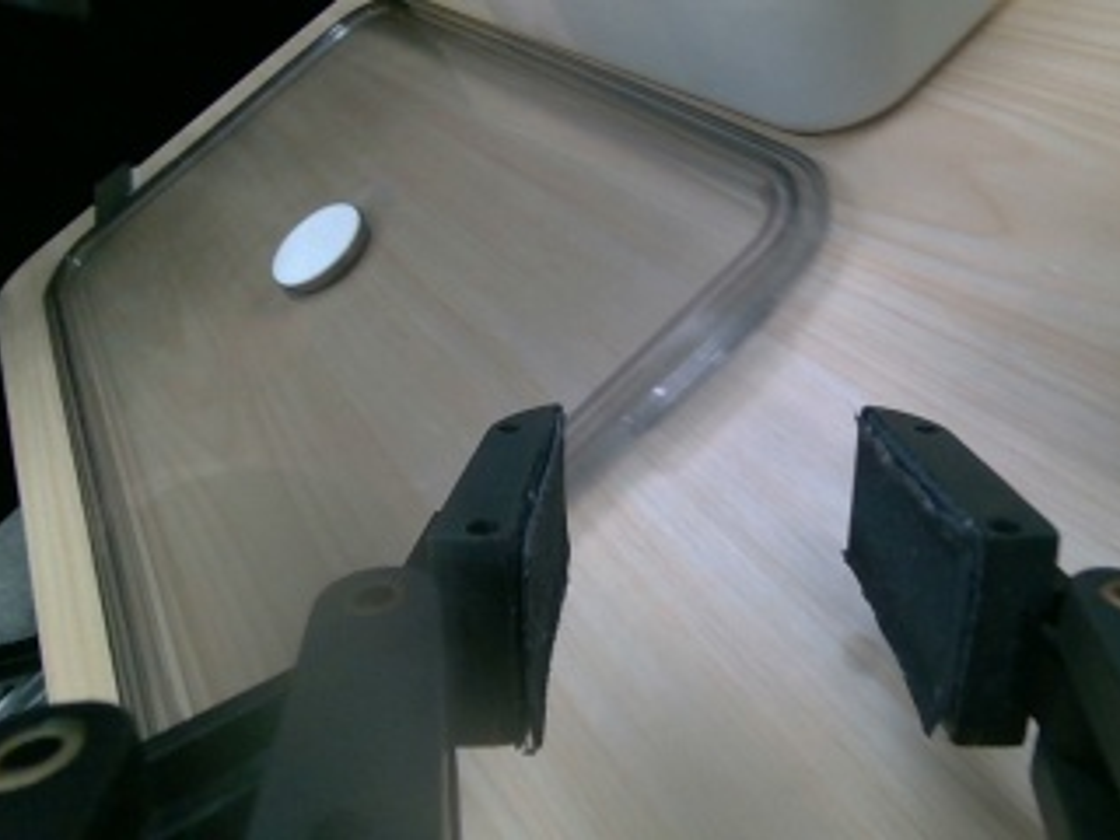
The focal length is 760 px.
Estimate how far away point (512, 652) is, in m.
0.074
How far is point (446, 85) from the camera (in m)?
0.286
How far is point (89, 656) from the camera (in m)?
0.199
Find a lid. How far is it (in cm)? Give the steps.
Position in the image: (582, 232)
Opposite edges: (89, 492), (682, 101)
Apparent span = sqrt((682 - 89)**2 + (492 - 101)**2) = 710 px
True span ~ 21.4 cm
Distance from the camera = focal length * true span / apparent span = 760 * 21.4 / 710 = 22.9 cm
